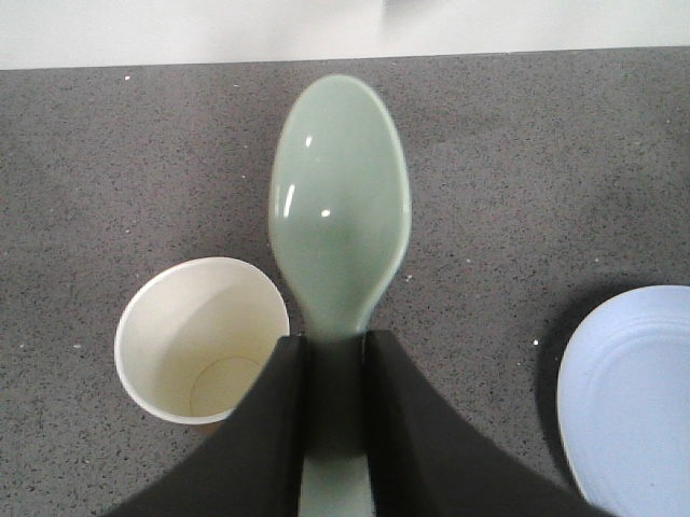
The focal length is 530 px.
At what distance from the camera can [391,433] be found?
0.085m

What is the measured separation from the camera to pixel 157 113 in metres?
0.519

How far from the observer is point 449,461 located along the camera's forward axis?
0.070 meters

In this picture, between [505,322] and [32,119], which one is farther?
[32,119]

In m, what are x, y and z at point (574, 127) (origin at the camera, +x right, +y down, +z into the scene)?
(0.242, -0.106, 0.528)

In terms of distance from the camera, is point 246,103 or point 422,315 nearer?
point 422,315

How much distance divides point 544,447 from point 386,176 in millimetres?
324

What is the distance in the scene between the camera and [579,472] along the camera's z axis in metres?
0.338

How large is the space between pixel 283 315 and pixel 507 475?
0.217 metres

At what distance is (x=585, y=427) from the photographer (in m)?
0.364

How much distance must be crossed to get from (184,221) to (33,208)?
0.131 metres

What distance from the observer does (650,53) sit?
589 millimetres

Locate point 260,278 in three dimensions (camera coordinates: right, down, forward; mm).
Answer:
(-38, 24, 288)

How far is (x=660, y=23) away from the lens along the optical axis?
0.569 m

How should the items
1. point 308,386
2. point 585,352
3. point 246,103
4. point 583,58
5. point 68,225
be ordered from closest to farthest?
point 308,386 < point 585,352 < point 68,225 < point 246,103 < point 583,58

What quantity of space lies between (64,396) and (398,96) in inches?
15.76

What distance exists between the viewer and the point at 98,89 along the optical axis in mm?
533
